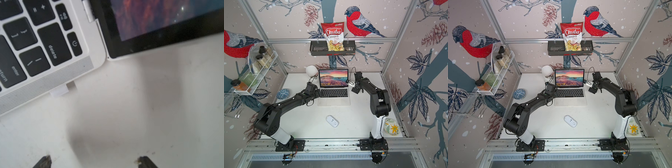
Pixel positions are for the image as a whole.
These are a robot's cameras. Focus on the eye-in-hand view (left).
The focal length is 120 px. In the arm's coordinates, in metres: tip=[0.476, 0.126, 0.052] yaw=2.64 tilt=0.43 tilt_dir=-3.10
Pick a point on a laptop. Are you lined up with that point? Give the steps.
Laptop: pixel (4, 45)
Going straight down, the gripper lands at: (82, 134)
Gap right in the picture ≈ -0.056 m
Gap up in the picture ≈ 0.080 m
Picture right, in the arm's axes = (cos(yaw), sin(yaw)) = (cos(2.64), sin(2.64)) = (-0.877, 0.481)
Picture up, in the arm's axes = (-sin(yaw), cos(yaw)) = (-0.481, -0.877)
Move = gap right * picture right + gap up * picture up = -0.056 * (-0.877, 0.481) + 0.080 * (-0.481, -0.877) = (0.011, -0.097) m
Goal = tip + move = (0.476, 0.126) + (0.011, -0.097) = (0.487, 0.029) m
Length of the move = sqrt(0.011^2 + (-0.097)^2) = 0.098 m
Lined up (within 0.02 m)? 0.098 >= 0.02, so no
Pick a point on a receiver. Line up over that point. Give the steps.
Receiver: pixel (60, 91)
Going straight down, the gripper lands at: (82, 134)
Gap right in the picture ≈ -0.021 m
Gap up in the picture ≈ 0.046 m
Picture right, in the arm's axes = (cos(yaw), sin(yaw)) = (cos(2.64), sin(2.64)) = (-0.877, 0.481)
Picture up, in the arm's axes = (-sin(yaw), cos(yaw)) = (-0.481, -0.877)
Move = gap right * picture right + gap up * picture up = -0.021 * (-0.877, 0.481) + 0.046 * (-0.481, -0.877) = (-0.004, -0.050) m
Goal = tip + move = (0.476, 0.126) + (-0.004, -0.050) = (0.472, 0.076) m
Length of the move = sqrt((-0.004)^2 + (-0.050)^2) = 0.050 m
Already lined up (within 0.02 m)? 0.050 >= 0.02, so no
